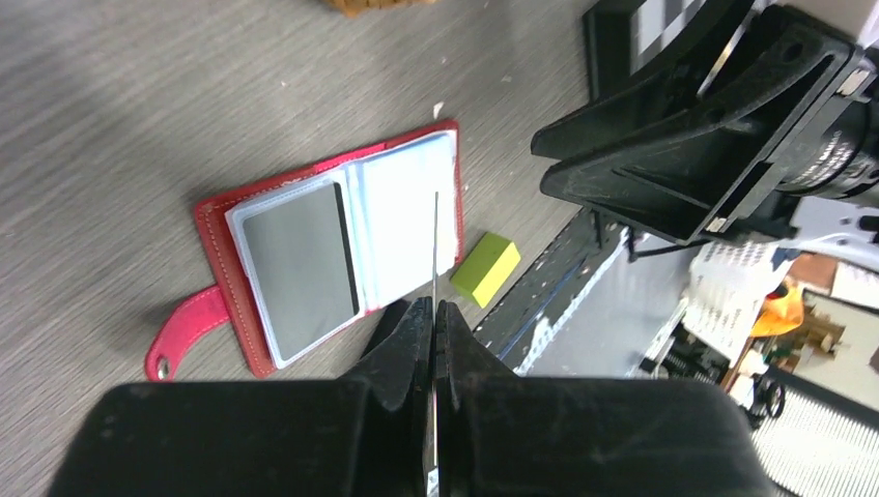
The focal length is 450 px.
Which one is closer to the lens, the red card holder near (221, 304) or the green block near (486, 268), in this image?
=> The red card holder.
